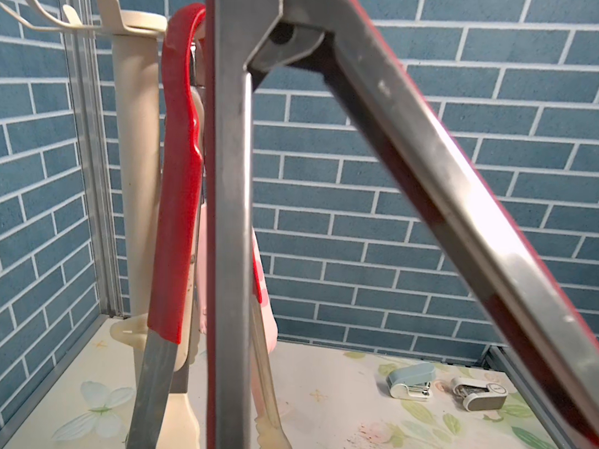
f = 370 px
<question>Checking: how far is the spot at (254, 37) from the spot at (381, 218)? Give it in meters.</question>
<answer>About 0.61 meters.</answer>
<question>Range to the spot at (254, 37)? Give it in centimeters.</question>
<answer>About 7 centimeters.</answer>
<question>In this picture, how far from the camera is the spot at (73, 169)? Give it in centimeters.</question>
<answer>About 56 centimeters.</answer>
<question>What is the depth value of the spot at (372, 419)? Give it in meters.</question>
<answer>About 0.52 meters.</answer>
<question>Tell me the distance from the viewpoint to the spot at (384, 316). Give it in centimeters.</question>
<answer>About 73 centimeters.</answer>
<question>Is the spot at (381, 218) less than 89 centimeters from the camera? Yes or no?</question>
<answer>Yes.</answer>
